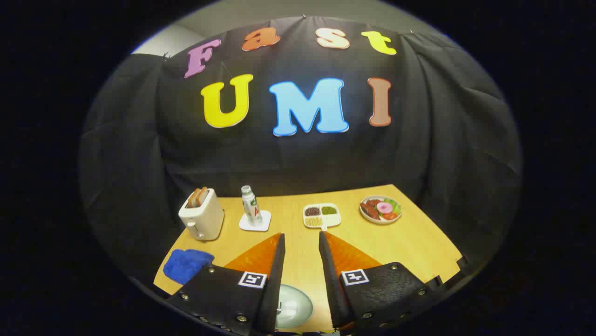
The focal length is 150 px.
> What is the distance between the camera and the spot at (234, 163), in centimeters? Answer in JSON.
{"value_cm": 67.8}
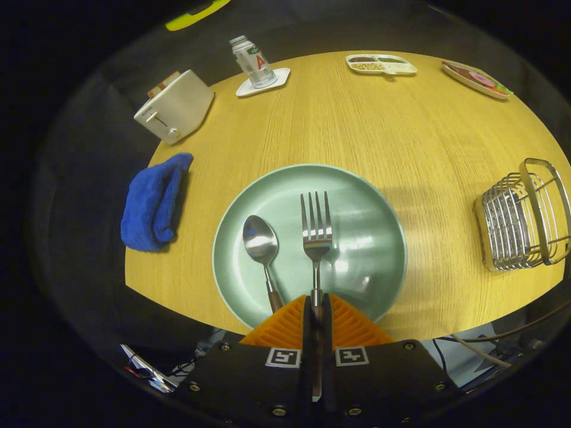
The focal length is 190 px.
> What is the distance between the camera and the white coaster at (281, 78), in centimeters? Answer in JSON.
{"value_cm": 36.5}
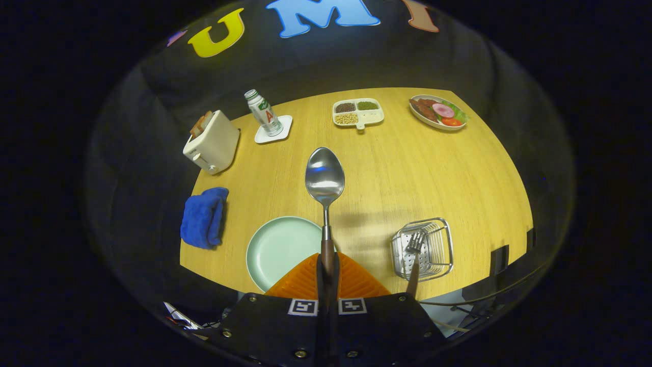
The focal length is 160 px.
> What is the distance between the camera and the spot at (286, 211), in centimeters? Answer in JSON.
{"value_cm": 36.9}
